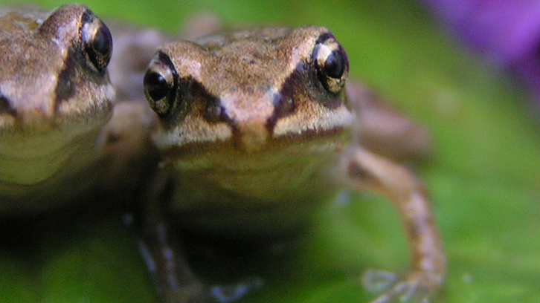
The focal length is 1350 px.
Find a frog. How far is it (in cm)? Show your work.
Pixel: (271, 166)
Endpoints: (152, 134), (433, 214)
Apparent size = √((433 − 152)² + (214 − 134)²) = 292 px
Actual size ≈ 1.3 cm
Distance from the camera = focal length × actual size ÷ apparent size = 1350 × 1.3 ÷ 292 = 6.0 cm
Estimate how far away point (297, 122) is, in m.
0.06
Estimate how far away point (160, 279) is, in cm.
6.1
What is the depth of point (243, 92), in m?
0.06
